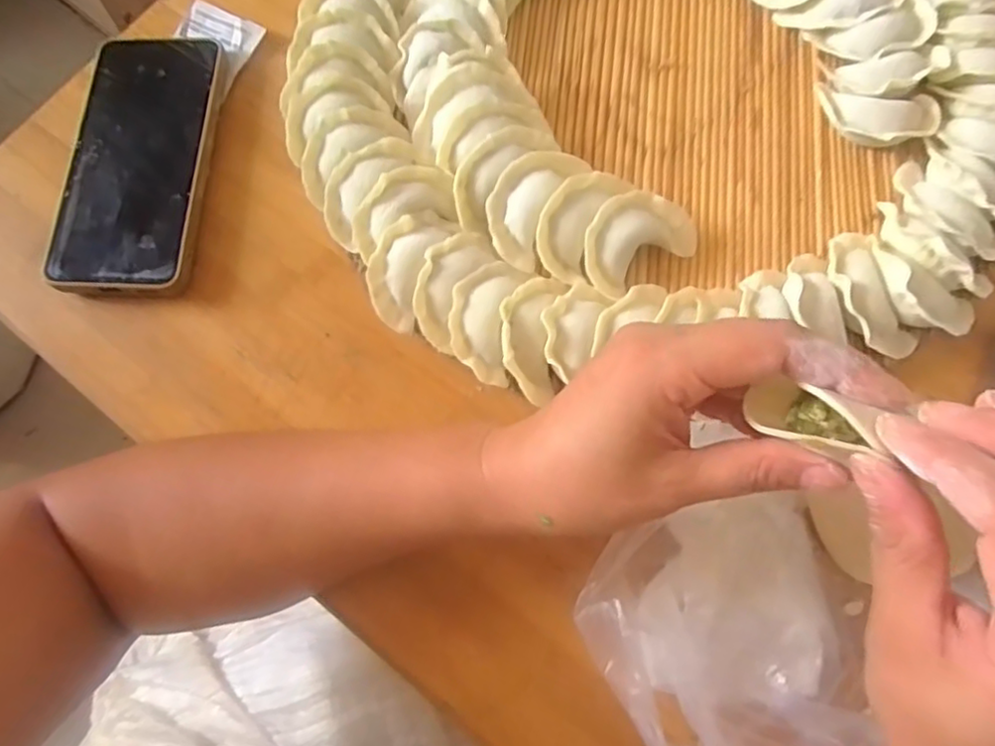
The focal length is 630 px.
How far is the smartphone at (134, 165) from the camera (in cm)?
36.9
